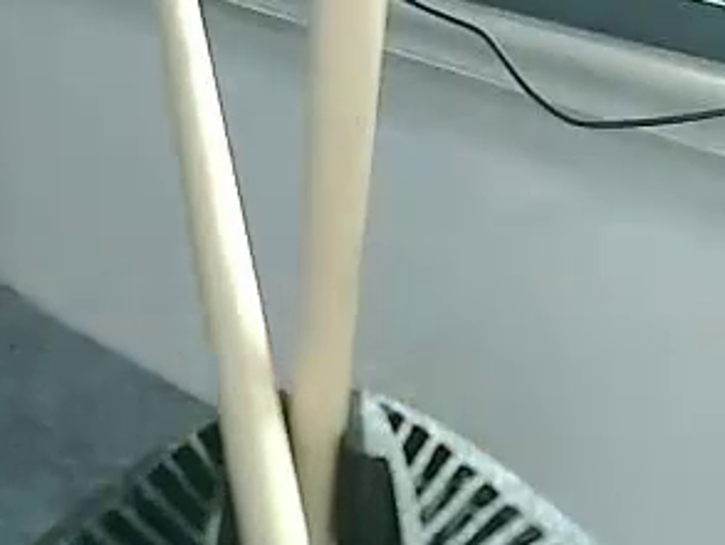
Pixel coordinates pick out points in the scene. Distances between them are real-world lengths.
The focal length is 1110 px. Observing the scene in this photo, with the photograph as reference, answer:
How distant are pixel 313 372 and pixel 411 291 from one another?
0.40 m

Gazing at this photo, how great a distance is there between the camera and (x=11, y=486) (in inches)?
22.57

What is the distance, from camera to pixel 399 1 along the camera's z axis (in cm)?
45.3

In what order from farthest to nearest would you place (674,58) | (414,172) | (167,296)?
(167,296), (414,172), (674,58)

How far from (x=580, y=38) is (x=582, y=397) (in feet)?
0.53

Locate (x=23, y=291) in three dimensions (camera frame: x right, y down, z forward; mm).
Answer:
(-213, 11, 714)

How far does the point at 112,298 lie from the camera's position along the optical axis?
0.66 metres

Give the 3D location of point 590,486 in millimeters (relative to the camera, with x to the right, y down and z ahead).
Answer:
(101, 95, 500)

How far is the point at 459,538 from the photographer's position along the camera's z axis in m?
0.10

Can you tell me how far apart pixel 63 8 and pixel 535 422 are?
33.7 cm

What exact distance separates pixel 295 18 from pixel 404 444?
390 millimetres

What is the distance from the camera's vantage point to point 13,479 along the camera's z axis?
577 mm

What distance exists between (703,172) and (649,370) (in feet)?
0.30

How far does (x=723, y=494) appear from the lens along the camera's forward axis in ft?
1.52

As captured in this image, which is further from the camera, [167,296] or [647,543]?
[167,296]

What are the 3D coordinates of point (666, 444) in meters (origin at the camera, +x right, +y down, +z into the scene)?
(0.128, 0.072, 0.470)

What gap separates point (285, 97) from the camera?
1.755ft

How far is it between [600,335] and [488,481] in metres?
0.37

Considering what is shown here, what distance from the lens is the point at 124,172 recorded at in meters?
0.62

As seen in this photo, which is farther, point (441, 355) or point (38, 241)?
point (38, 241)

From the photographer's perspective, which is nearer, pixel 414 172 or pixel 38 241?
pixel 414 172

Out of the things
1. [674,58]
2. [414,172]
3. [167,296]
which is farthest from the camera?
[167,296]

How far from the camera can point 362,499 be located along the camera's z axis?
0.394 feet
